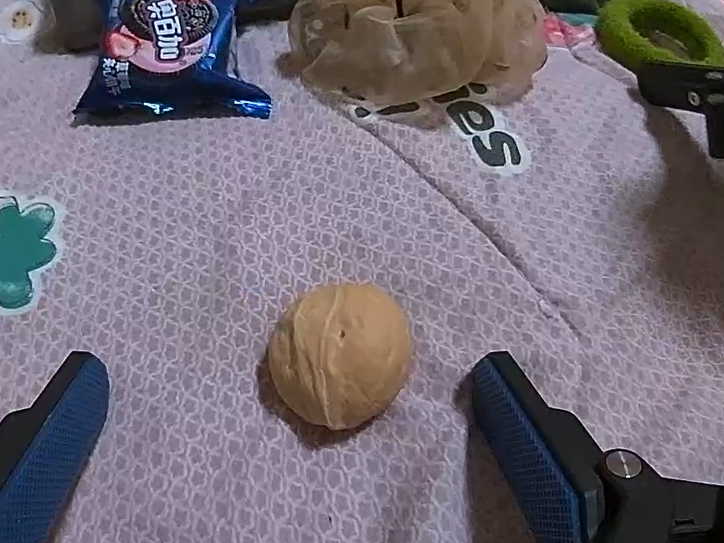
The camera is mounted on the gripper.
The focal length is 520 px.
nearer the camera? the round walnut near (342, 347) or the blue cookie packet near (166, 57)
The round walnut.
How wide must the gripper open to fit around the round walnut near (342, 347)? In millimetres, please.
33mm.
